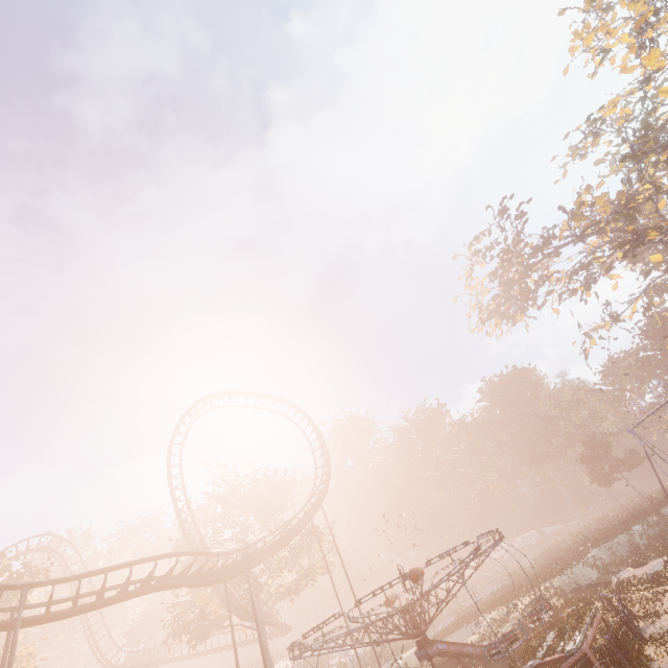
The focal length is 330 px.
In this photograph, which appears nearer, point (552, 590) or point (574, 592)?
point (574, 592)

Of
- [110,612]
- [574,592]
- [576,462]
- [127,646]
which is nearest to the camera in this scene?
[574,592]

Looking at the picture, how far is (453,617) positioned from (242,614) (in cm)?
2482

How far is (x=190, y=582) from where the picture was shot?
17078 mm

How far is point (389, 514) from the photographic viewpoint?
7269 cm

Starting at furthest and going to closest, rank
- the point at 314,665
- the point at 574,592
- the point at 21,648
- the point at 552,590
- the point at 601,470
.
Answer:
1. the point at 601,470
2. the point at 314,665
3. the point at 21,648
4. the point at 552,590
5. the point at 574,592

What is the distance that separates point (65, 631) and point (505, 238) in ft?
289

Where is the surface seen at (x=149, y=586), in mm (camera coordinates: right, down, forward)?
(-8592, 11757, 15578)

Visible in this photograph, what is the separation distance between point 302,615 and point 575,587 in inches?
3039

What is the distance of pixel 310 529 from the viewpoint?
1203 inches

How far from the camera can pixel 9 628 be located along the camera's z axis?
1257 cm

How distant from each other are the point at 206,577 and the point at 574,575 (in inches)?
955

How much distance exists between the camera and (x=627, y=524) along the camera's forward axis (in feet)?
89.6

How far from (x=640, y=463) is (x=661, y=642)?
45647 mm

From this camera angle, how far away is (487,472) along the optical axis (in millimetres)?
73000

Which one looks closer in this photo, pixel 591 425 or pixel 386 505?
pixel 591 425

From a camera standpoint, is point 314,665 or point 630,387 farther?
point 630,387

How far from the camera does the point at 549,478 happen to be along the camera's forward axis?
250 feet

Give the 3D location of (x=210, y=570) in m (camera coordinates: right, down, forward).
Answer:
(-6.79, 12.97, 18.33)

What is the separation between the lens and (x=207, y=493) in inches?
1252

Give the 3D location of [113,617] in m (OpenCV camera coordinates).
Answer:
(-37.28, 47.86, 56.41)

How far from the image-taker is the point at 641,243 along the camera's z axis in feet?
78.2

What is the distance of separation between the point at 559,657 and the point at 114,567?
16860mm
